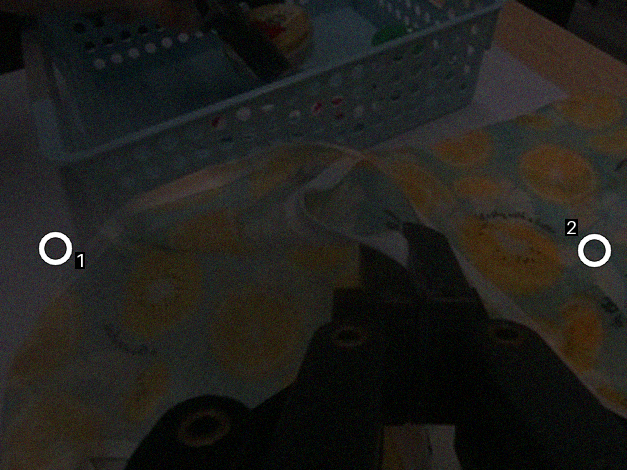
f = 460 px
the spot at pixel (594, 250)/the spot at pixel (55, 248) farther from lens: the spot at pixel (55, 248)
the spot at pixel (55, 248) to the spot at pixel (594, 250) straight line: 341 mm
